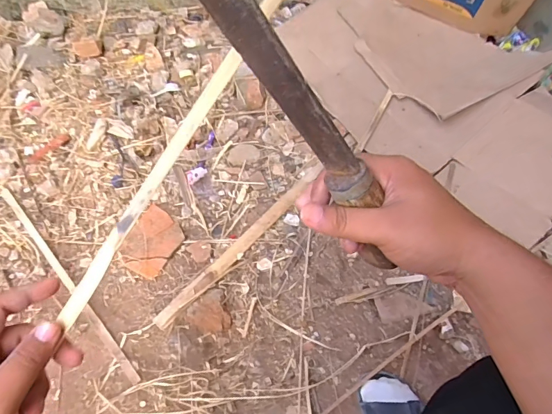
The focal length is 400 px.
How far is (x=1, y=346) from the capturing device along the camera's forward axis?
0.925 ft

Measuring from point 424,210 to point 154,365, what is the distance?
0.650 meters

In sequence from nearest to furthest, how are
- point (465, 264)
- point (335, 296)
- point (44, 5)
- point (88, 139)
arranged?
point (465, 264) → point (335, 296) → point (88, 139) → point (44, 5)

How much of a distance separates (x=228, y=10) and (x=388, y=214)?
4.242 feet

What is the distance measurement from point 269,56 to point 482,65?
3.461ft

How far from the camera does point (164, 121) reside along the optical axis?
40.97 inches

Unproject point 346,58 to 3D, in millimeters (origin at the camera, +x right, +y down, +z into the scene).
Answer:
(195, -410, 1109)

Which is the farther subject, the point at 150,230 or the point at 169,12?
the point at 169,12

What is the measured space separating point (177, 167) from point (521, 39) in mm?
1028

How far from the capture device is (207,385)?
719 mm

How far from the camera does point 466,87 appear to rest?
1.050 metres

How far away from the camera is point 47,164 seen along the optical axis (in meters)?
0.986

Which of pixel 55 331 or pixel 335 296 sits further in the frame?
pixel 335 296

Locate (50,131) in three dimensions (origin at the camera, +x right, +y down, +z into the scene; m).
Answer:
(-0.599, -0.200, 1.044)

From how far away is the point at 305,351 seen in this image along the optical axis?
766mm

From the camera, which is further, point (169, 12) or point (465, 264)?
point (169, 12)

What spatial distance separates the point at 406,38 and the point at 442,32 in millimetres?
107

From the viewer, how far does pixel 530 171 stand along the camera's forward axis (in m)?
0.886

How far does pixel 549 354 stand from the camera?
25.3 centimetres

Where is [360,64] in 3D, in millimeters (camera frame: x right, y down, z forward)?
(232, -393, 1111)

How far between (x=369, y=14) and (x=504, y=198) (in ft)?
2.072

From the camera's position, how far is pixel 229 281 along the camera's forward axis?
84.7cm

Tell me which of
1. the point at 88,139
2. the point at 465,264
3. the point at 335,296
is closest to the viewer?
the point at 465,264
